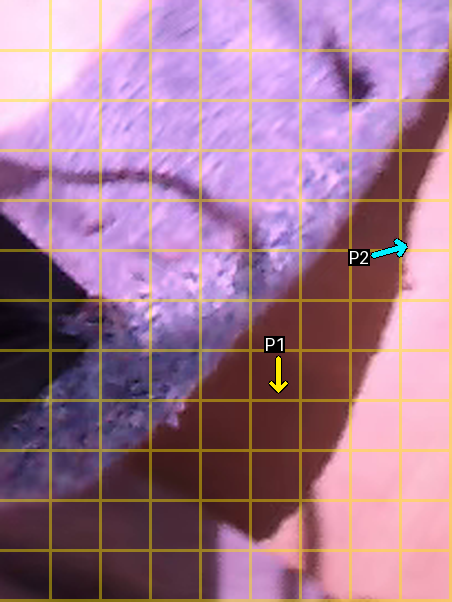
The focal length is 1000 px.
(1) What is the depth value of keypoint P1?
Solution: Around 24.3 centimeters.
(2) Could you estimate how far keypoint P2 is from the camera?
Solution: Around 24.7 centimeters.
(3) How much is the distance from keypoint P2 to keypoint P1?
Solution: Around 4.8 centimeters.
